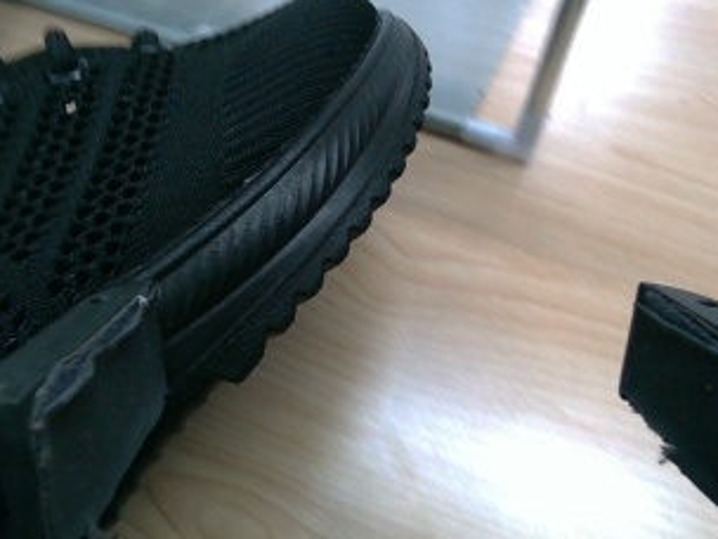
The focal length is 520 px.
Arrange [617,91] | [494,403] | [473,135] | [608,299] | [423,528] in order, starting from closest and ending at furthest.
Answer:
1. [423,528]
2. [494,403]
3. [608,299]
4. [473,135]
5. [617,91]

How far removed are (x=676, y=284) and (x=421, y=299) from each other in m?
0.109

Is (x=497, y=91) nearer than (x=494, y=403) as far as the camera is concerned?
No

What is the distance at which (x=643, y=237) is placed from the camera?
0.761 ft

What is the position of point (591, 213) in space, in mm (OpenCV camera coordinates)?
(107, -25, 238)

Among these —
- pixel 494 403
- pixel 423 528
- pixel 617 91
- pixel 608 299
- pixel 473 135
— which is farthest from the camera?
pixel 617 91

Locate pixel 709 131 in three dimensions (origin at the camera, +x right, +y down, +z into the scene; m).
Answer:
(0.184, -0.072, 0.272)

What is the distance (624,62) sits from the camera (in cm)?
30.3

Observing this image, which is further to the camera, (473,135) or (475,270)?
(473,135)

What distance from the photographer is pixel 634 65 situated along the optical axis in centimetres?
30.1

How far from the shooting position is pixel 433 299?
209 mm

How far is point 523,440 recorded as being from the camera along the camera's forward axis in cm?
18.0

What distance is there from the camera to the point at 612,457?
0.179 meters

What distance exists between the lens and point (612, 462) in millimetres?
178

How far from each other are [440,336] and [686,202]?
143mm

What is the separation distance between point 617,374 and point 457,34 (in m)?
0.217

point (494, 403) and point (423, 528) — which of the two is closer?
point (423, 528)

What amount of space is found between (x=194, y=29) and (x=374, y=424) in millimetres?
252

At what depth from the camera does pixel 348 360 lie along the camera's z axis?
19.4 centimetres

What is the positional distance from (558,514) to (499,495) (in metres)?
0.019

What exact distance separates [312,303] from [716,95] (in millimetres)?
257

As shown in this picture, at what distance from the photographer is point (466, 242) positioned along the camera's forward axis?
226mm

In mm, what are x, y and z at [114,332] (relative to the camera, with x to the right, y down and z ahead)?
(-34, 9, 71)
